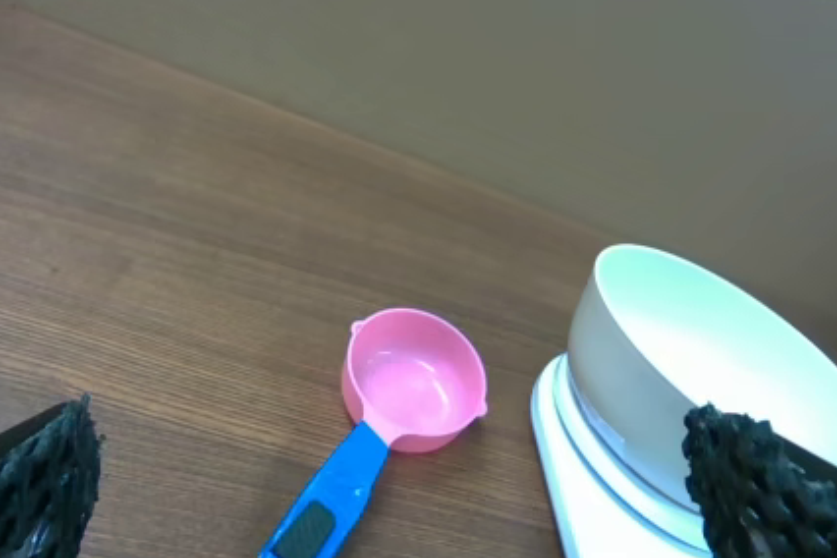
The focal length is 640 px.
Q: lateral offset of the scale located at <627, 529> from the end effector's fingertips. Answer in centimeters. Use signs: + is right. +10.5
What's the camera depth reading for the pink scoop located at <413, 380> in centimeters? 34.9
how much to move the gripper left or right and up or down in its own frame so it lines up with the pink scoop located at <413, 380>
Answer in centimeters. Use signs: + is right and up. (+0.3, -16.2)
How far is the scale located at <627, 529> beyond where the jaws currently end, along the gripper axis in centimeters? 13.5
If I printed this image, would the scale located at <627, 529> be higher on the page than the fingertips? no
